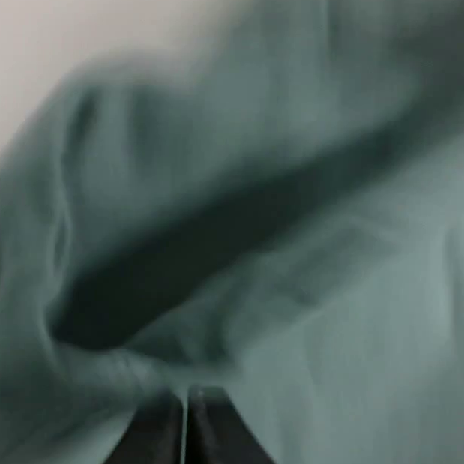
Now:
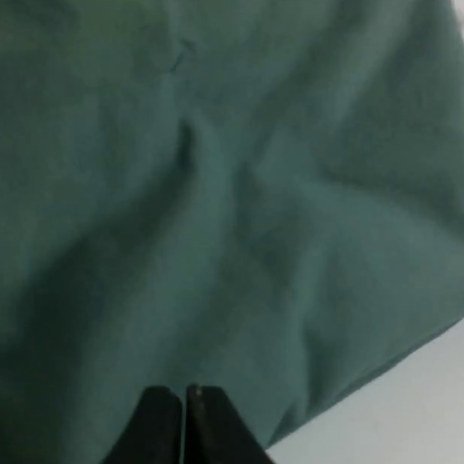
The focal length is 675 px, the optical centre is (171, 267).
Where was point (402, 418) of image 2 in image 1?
out of view
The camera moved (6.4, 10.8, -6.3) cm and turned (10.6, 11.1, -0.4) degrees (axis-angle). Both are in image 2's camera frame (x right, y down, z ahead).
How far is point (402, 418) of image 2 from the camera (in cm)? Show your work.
Same point in image 1: out of view, so can't triangulate
Depth by eye ≈ 28.6 cm
